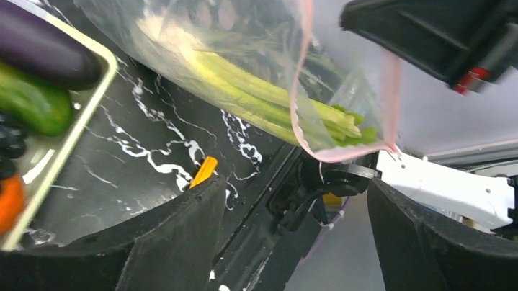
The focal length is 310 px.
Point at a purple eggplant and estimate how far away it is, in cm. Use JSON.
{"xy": [41, 51], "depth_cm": 25.0}
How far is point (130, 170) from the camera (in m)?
0.367
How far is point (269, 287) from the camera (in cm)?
46.1
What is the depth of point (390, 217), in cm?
11.1
